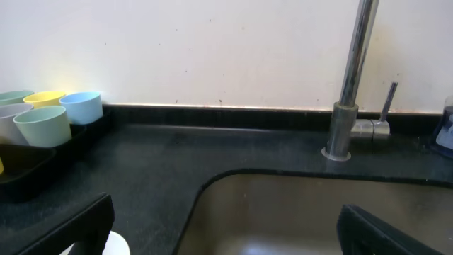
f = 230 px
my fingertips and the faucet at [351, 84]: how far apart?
344 millimetres
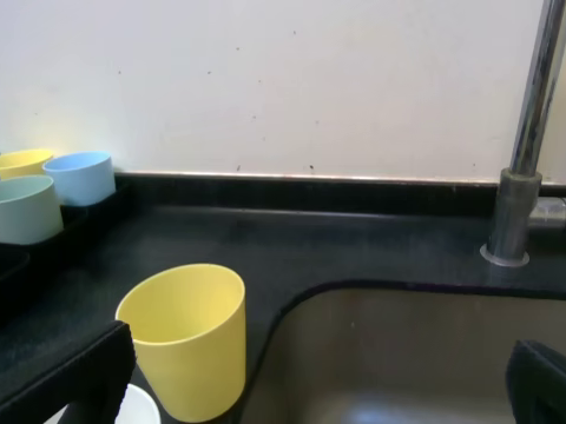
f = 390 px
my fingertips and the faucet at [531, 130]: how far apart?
343 millimetres
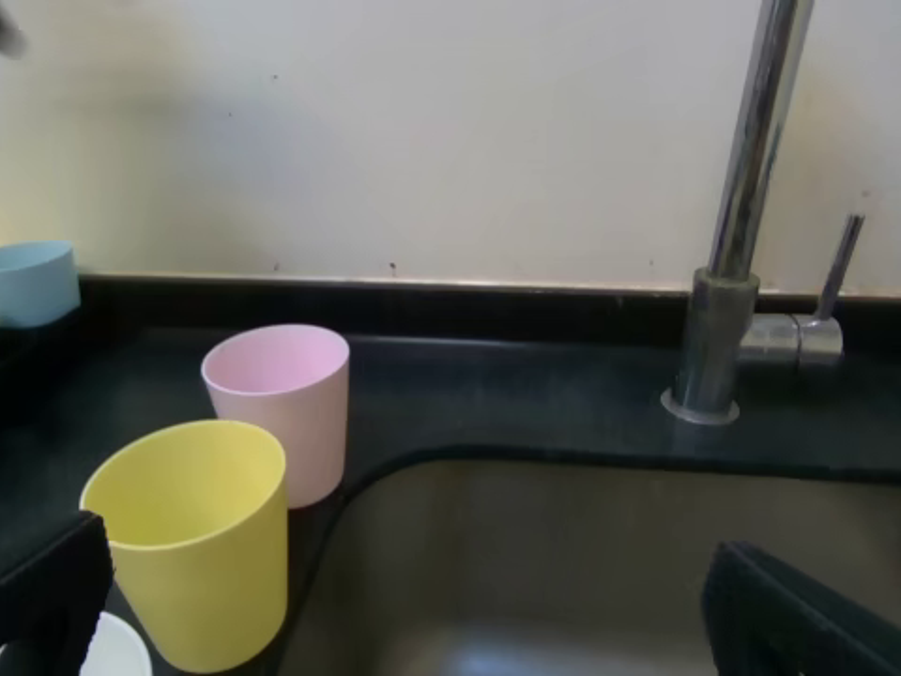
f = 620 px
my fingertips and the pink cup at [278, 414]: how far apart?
210 millimetres
